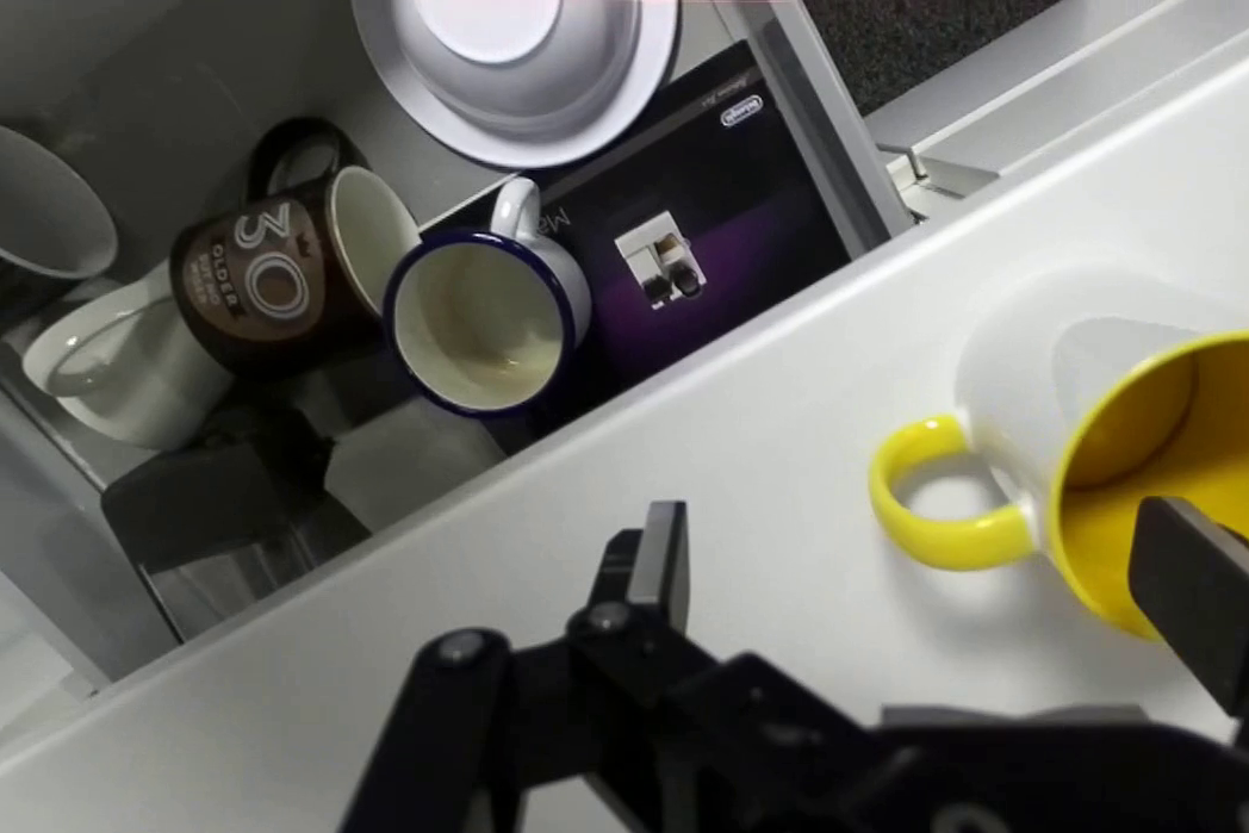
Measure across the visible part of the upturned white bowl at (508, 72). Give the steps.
Actual span ≈ 14.5 cm
Edges: (385, 84), (659, 84)
Apparent span = 659 − 385 = 274 px
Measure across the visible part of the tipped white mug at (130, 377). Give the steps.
Actual span ≈ 8.9 cm
Edges: (86, 304), (172, 448)
Apparent span = √((172 − 86)² + (448 − 304)²) = 168 px
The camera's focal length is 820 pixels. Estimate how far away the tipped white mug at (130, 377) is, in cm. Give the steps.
Depth = focal length × actual span ÷ apparent span = 820 × 8.9 ÷ 168 = 43.4 cm
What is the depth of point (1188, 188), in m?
0.262
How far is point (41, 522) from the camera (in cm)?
49.0
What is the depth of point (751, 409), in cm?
28.8
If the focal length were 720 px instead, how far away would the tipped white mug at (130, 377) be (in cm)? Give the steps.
Depth = focal length × actual span ÷ apparent span = 720 × 8.9 ÷ 168 = 38.1 cm
